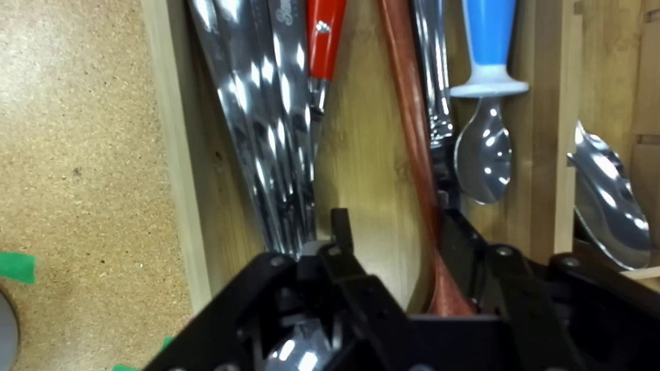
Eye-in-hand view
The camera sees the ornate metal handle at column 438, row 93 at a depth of 6.0 in.
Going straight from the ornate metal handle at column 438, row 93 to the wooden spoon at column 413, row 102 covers 0.4 in.
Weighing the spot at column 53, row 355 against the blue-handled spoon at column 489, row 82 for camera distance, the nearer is the blue-handled spoon at column 489, row 82.
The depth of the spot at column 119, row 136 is 10.7 in.
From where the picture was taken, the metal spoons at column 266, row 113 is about 5.7 in away.
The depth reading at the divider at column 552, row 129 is 5.7 in.
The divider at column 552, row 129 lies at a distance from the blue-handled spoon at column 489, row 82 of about 1.2 in.
